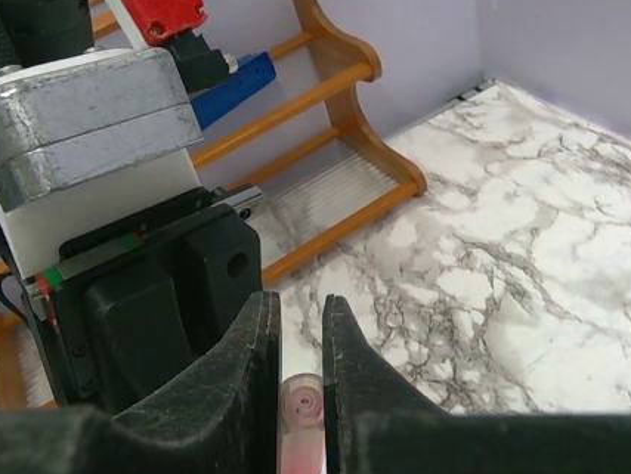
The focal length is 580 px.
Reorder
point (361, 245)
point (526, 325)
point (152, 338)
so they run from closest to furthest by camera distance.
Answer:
point (152, 338), point (526, 325), point (361, 245)

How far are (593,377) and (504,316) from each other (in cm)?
9.0

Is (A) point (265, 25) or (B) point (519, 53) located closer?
(A) point (265, 25)

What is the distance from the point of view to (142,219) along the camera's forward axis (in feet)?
0.557

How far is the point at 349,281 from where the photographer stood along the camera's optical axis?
1.964 ft

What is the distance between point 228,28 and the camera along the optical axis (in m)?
0.637

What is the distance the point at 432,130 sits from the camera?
0.747m

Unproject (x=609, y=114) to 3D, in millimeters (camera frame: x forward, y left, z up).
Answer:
(648, -335, 140)

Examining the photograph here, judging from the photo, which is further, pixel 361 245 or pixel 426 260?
pixel 361 245

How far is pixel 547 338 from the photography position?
486 mm

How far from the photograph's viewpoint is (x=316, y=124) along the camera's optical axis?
0.760 meters

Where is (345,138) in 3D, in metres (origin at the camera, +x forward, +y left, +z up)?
(0.751, -0.039, 0.128)

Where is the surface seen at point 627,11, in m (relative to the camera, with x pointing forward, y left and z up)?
(0.557, -0.307, 0.222)

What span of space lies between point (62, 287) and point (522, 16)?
695 millimetres

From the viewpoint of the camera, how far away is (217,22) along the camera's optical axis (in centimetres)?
62.8

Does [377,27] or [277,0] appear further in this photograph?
[377,27]

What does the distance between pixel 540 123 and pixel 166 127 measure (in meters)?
0.656

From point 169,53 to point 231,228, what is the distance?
0.060 metres

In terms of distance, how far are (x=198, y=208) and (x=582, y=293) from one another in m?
0.428

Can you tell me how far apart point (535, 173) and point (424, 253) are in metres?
0.161

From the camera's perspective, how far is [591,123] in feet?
2.192

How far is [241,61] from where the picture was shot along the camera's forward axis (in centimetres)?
61.4

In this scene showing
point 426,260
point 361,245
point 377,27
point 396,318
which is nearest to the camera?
point 396,318
